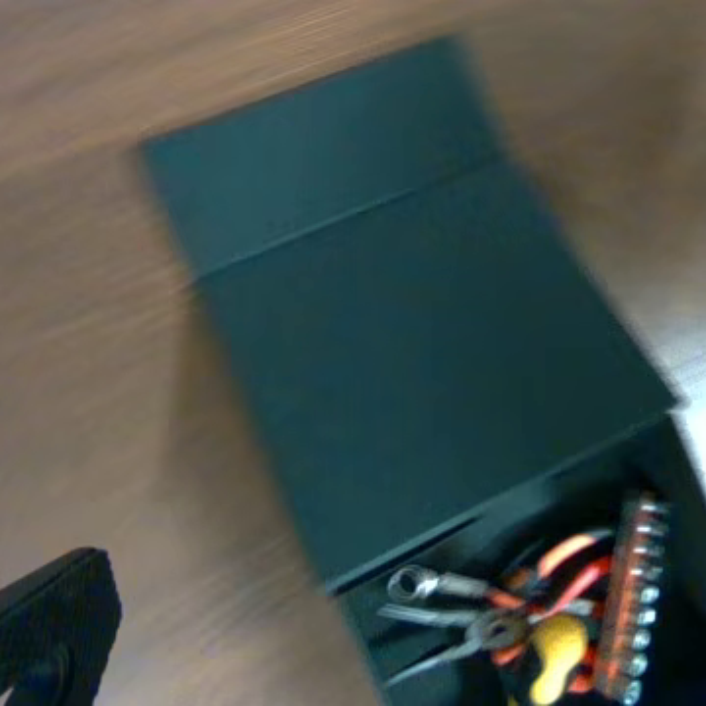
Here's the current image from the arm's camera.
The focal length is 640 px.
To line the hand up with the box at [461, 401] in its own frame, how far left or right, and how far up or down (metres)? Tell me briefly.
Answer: It's 0.020m to the right and 0.090m down.
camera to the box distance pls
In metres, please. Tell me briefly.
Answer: 0.321m or so.
